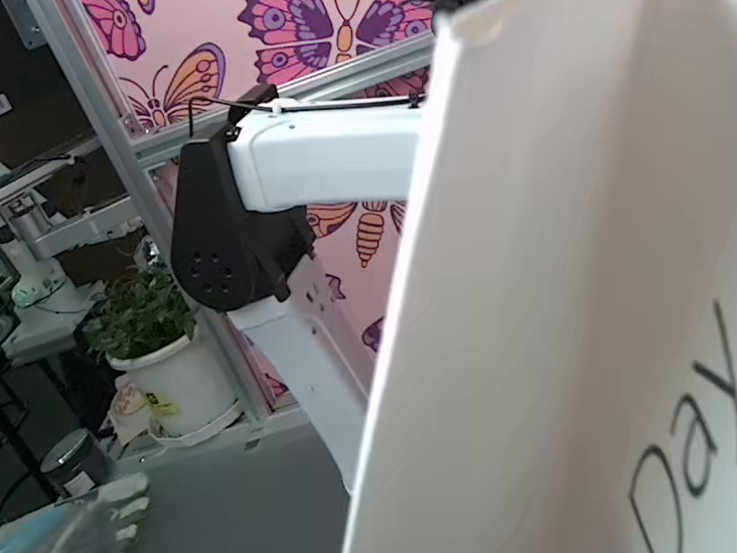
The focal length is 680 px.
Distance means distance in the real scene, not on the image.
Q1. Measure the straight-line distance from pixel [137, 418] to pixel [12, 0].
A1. It comes to 573 millimeters.

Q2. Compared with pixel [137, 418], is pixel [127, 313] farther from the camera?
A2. no

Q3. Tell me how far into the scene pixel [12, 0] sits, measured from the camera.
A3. Close to 845 millimeters.

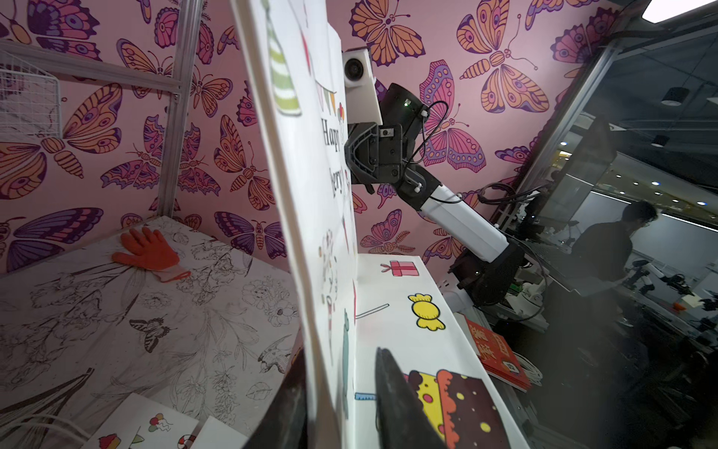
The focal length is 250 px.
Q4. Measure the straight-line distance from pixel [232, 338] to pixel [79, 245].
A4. It comes to 476 millimeters.

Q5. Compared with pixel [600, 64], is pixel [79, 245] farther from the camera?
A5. yes

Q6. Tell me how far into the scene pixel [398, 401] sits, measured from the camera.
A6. Close to 67 millimeters.

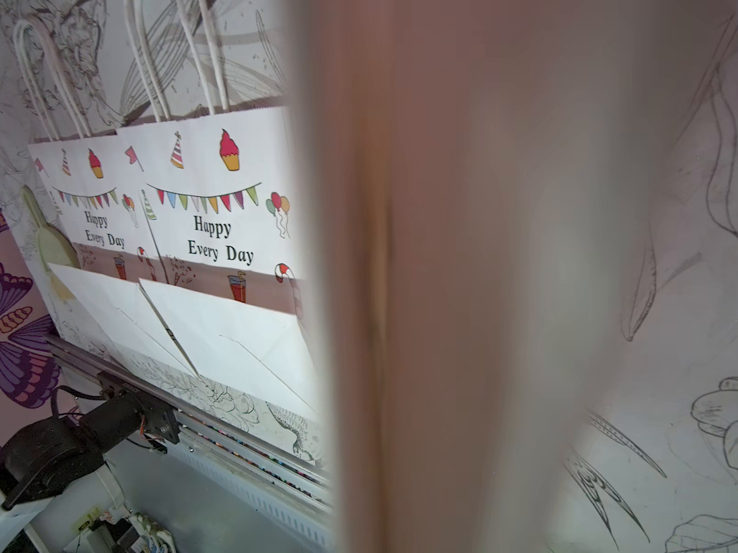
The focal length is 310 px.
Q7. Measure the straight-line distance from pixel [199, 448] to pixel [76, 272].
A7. It comes to 281 millimeters.

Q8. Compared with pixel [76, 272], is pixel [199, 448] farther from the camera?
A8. yes

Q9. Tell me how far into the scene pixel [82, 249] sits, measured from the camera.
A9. Close to 448 millimeters.

